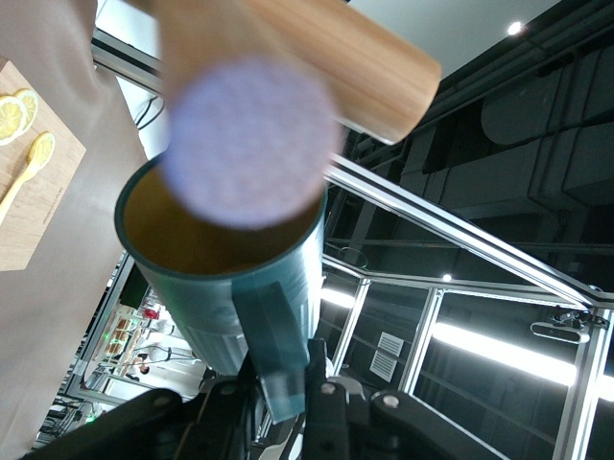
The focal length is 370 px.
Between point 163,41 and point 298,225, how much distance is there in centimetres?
6.6

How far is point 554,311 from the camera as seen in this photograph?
0.920 meters

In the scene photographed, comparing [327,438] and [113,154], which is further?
[113,154]

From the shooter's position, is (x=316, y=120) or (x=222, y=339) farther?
(x=222, y=339)

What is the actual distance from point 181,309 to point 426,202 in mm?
656

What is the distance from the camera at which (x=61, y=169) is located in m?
0.612

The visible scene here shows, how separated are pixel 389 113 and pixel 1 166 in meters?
0.524

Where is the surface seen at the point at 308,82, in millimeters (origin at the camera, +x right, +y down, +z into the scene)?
(0, -37, 91)

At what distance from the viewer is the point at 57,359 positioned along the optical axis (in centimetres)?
126.8

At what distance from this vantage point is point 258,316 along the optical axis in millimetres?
112

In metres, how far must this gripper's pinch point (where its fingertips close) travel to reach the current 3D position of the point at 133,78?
0.572

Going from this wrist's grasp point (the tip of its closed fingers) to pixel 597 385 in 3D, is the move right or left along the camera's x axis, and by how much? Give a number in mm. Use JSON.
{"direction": "right", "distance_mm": 641}

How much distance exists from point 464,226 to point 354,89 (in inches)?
28.40

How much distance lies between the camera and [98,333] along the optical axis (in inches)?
84.57

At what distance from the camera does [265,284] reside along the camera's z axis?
0.113 m

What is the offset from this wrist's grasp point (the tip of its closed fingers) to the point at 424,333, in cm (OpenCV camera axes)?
(43.5, 30.9, 121.1)

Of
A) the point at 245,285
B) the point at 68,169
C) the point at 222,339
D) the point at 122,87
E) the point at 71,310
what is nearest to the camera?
the point at 245,285

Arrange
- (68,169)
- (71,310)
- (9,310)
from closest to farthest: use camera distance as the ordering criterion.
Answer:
(68,169), (9,310), (71,310)

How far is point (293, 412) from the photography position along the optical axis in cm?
14.4

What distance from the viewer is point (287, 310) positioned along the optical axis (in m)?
0.114

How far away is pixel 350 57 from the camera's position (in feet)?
0.278

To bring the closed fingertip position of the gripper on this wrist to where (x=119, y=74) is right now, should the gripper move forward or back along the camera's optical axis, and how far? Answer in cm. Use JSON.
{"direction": "forward", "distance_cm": 41.1}

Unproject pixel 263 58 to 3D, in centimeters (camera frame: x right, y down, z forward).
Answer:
(-1.1, -4.1, 8.6)

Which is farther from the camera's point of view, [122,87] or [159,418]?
[122,87]

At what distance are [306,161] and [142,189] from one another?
0.072 metres

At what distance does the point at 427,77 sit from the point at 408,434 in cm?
9.2

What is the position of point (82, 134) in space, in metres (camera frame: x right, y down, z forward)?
(-0.408, -0.179, 0.663)
